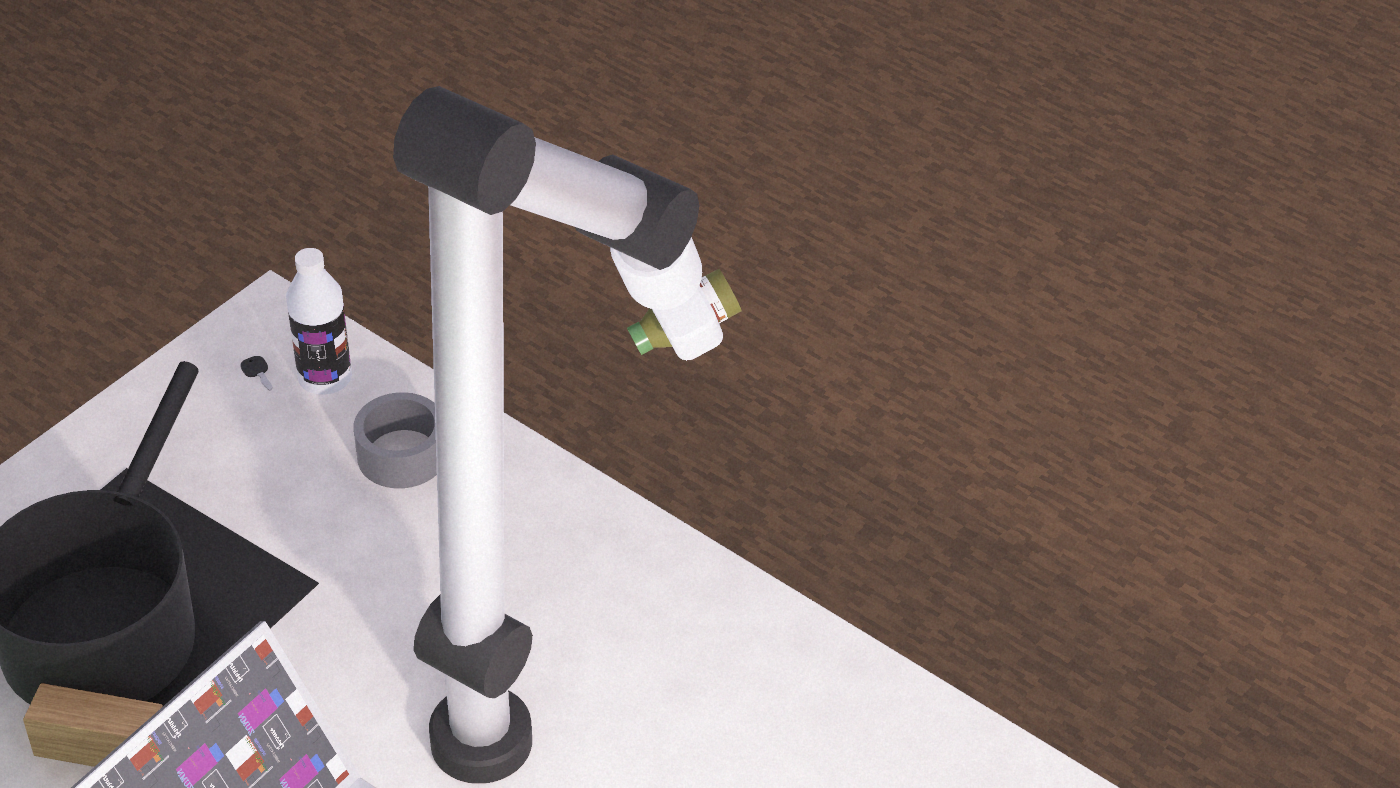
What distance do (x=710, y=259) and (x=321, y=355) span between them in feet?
5.085

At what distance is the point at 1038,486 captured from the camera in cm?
382.1

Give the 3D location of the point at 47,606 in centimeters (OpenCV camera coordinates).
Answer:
(-66.3, 21.6, 251.7)

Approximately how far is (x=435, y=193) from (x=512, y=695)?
660 millimetres

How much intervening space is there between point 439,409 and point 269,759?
0.431 m

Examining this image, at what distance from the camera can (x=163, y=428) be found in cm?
252.4

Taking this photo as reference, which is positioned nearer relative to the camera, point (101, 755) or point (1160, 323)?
point (101, 755)

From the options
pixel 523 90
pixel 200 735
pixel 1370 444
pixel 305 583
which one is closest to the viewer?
pixel 200 735

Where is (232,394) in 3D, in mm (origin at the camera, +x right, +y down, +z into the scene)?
(-517, 1, 2741)

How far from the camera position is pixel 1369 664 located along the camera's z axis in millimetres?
3582

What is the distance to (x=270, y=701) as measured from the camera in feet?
7.542

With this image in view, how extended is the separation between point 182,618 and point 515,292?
1.735 meters

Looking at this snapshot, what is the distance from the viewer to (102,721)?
7.706 feet

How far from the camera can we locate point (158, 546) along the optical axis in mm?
2505

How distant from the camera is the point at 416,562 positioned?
8.439 feet

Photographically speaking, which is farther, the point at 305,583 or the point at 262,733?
the point at 305,583

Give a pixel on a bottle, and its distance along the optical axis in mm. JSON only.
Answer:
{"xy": [318, 326], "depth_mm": 2669}

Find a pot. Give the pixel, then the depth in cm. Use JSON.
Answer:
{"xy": [99, 583], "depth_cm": 253.9}

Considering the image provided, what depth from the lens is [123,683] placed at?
240.2cm
